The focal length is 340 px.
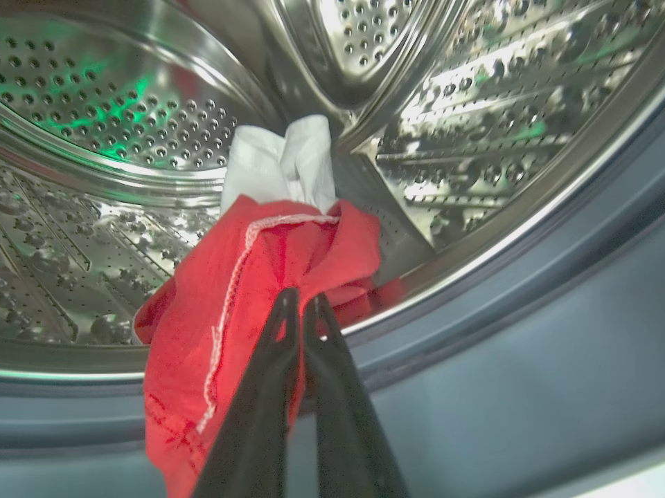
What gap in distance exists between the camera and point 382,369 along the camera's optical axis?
0.166m

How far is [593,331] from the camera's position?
125 millimetres

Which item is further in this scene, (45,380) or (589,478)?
(45,380)

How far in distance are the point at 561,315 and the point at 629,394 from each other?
0.031 metres

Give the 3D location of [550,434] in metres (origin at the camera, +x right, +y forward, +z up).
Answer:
(0.076, 0.123, -0.065)

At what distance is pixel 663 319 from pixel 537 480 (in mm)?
66

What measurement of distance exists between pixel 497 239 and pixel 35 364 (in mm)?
230

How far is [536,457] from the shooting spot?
4.82 inches

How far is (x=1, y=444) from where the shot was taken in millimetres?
118

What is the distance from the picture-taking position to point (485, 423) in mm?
137

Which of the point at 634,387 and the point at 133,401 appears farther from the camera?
the point at 133,401

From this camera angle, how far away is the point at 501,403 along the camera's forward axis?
0.450 ft

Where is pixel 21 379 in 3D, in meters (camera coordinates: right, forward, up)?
(-0.142, 0.138, -0.060)

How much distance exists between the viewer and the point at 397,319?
0.568 ft

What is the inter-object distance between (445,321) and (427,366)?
23mm

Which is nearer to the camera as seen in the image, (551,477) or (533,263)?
(551,477)

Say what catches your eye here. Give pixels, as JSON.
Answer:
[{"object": "drum", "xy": [64, 137]}, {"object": "red garment", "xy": [231, 303]}]

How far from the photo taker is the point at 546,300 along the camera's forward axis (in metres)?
0.139
